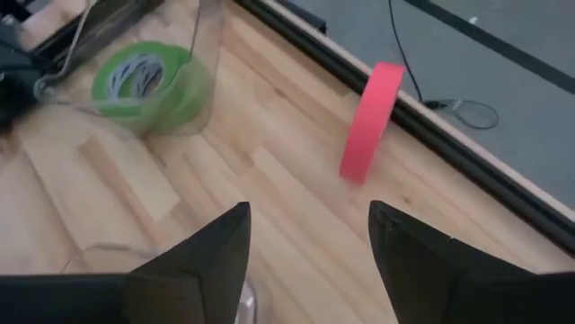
More than 2 inches wide: is that true of the pink tape roll?
Answer: no
Before I go further, how long is the pink tape roll, in inches? Tell me briefly.
Answer: Around 4.3 inches long.
Guess how far the pink tape roll is from the lens. [inches] Tell me briefly.
Answer: About 9.5 inches.
